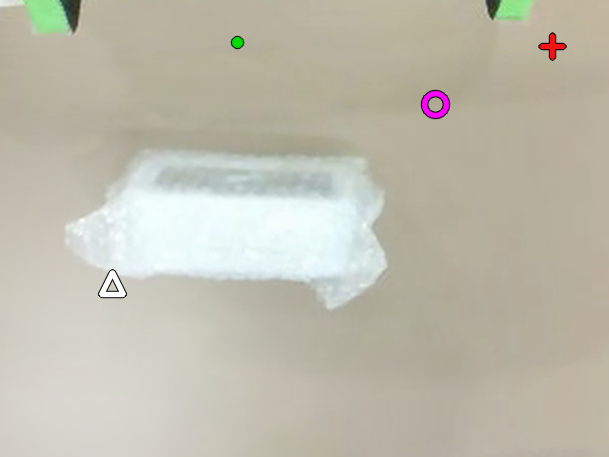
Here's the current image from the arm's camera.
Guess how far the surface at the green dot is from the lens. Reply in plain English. The estimated depth of the surface at the green dot from the camera is 456 millimetres.
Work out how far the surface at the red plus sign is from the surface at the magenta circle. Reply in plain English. The 3D distance between the surface at the red plus sign and the surface at the magenta circle comes to 88 millimetres.
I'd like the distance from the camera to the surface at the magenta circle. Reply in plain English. The surface at the magenta circle sits 481 millimetres from the camera.
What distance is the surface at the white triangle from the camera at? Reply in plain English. Seen from the camera, the surface at the white triangle lies at a depth of 529 millimetres.
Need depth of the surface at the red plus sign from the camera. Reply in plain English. The surface at the red plus sign is at a depth of 467 millimetres.
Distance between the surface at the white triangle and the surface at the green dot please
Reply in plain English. A straight line from the surface at the white triangle to the surface at the green dot would be 197 millimetres long.
